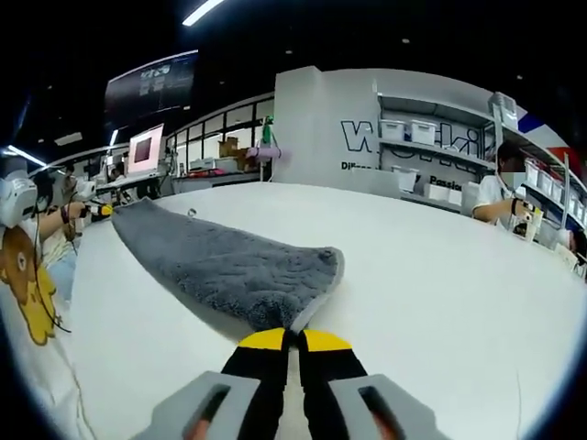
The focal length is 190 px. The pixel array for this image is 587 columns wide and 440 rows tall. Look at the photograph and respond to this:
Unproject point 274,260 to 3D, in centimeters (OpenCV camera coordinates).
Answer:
(-2.2, 2.8, 20.7)

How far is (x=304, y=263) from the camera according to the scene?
7.93 inches

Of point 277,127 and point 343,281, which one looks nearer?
point 343,281

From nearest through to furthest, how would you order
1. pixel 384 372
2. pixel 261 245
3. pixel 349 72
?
pixel 384 372
pixel 261 245
pixel 349 72

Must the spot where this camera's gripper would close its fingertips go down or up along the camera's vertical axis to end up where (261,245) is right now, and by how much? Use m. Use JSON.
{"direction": "up", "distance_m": 0.041}

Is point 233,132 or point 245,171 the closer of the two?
point 245,171

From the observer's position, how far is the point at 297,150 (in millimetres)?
2631

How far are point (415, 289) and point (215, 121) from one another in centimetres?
520.2

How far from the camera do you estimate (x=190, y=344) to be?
4.67 inches

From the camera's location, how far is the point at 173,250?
0.749ft

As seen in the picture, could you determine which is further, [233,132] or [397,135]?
[233,132]

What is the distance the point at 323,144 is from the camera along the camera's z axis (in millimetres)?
2564

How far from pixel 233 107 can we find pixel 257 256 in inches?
182.57

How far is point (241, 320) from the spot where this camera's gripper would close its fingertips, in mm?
65

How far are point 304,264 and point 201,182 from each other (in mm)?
2537

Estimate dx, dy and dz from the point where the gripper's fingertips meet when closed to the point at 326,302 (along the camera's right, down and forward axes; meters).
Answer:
(0.021, 0.011, 0.055)

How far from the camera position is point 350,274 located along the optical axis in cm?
23.3

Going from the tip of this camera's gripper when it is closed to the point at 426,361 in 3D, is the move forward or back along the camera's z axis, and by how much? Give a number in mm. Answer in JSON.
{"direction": "back", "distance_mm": 26}

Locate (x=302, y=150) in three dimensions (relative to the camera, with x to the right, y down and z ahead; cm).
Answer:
(10.7, -121.2, 260.2)

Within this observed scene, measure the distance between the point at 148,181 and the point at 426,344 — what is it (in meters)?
1.060

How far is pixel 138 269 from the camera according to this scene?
202 mm

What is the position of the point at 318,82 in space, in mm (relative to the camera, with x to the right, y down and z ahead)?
(351, -2247, 2173)

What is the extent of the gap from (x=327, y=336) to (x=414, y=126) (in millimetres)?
2096

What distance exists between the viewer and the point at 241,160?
275.7 cm

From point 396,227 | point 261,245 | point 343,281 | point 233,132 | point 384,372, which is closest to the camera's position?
point 384,372

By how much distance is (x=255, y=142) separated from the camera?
11.806 feet

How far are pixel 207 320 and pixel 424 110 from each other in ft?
8.727
